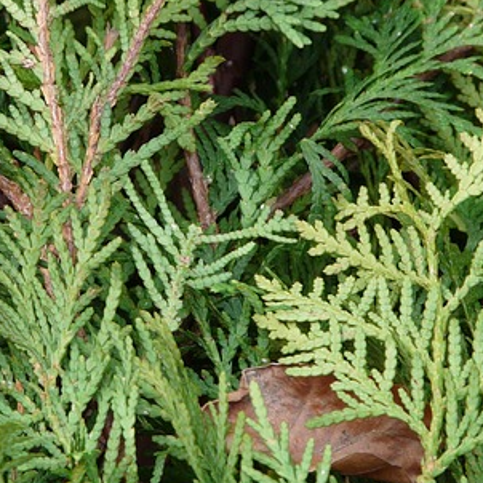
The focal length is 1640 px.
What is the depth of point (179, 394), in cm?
37.6
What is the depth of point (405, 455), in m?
0.40
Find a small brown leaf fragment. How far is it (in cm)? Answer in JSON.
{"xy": [343, 437], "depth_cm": 39.9}
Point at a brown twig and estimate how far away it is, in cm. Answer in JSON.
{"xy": [50, 69], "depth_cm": 40.7}
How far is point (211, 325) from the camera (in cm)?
42.4
